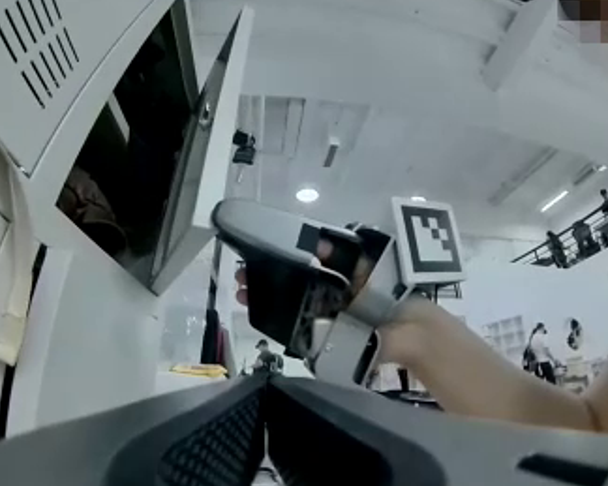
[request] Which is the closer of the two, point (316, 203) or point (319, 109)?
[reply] Point (319, 109)
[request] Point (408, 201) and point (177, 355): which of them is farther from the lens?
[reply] Point (177, 355)
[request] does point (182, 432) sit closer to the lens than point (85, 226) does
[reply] Yep
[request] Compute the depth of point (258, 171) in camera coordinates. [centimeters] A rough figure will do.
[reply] 526cm
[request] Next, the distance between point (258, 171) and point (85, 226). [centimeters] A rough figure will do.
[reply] 519cm
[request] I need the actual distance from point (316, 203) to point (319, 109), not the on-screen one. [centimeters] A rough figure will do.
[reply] 237cm
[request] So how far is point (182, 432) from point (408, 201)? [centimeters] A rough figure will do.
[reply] 21cm
